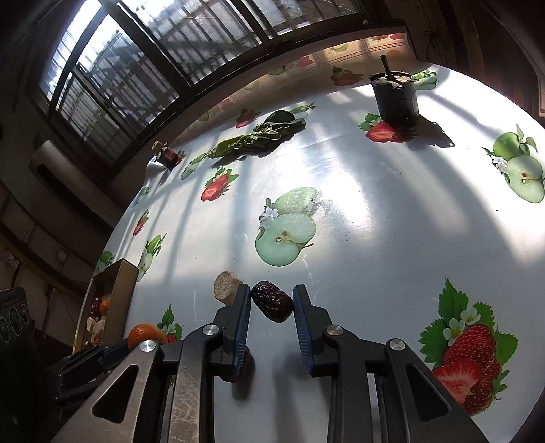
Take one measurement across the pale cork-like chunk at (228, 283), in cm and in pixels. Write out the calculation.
Physical size ≈ 2.5 cm
Edge pixels: (219, 301), (234, 273)
Size in pixels = √((234 − 219)² + (301 − 273)²) = 32 px
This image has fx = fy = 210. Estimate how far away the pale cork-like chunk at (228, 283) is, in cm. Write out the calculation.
Depth = focal length × physical size ÷ size in pixels = 210 × 2.5 ÷ 32 = 16.4 cm
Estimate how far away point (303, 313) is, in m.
0.091
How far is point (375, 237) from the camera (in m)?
0.140
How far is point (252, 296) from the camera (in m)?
0.116
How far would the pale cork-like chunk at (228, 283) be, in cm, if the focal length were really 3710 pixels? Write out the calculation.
Depth = focal length × physical size ÷ size in pixels = 3710 × 2.5 ÷ 32 = 289.8 cm
